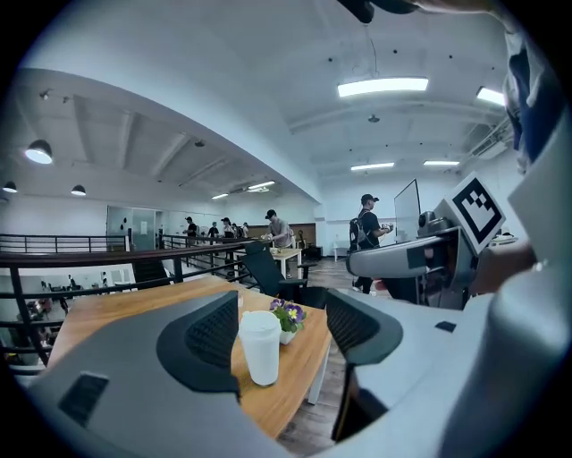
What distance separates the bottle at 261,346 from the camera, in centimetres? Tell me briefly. The bottle at 261,346 sits 20.4 centimetres from the camera.
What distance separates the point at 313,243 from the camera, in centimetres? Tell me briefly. The point at 313,243 sits 526.3 centimetres from the camera.
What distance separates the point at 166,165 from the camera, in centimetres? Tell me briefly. The point at 166,165 sits 340.7 centimetres from the camera.
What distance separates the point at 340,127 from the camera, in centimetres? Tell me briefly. The point at 340,127 sits 259.8 centimetres from the camera.
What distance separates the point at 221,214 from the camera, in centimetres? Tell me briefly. The point at 221,214 sits 584.9 centimetres from the camera.
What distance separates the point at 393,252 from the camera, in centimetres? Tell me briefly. The point at 393,252 sits 9.7 centimetres from the camera.
